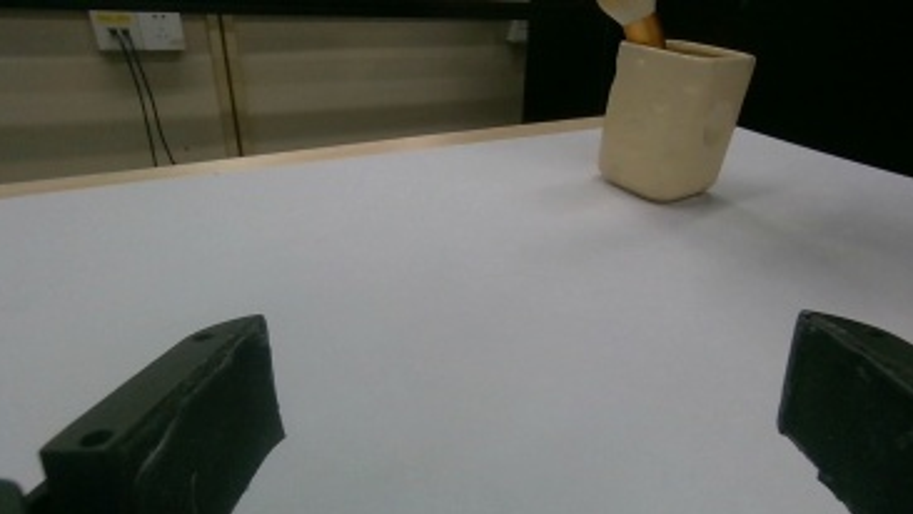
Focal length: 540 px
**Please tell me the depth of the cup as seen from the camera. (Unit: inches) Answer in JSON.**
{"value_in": 15.1}

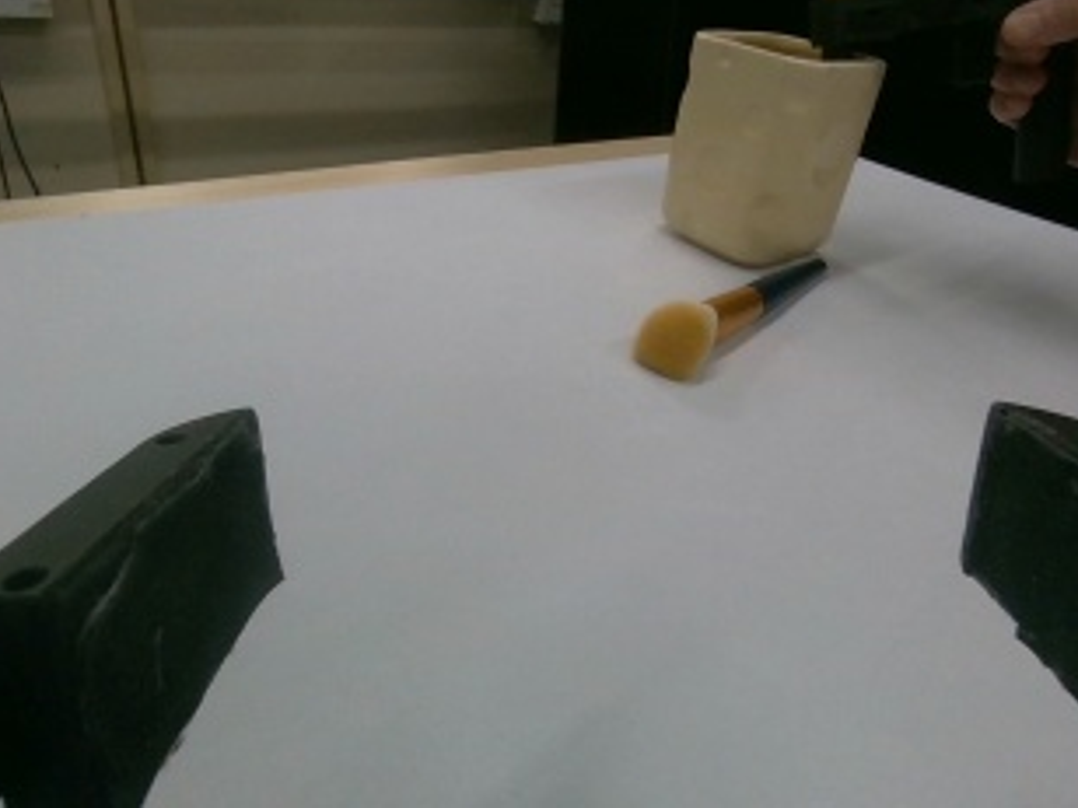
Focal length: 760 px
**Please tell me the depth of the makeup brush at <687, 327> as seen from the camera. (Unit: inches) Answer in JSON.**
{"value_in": 11.9}

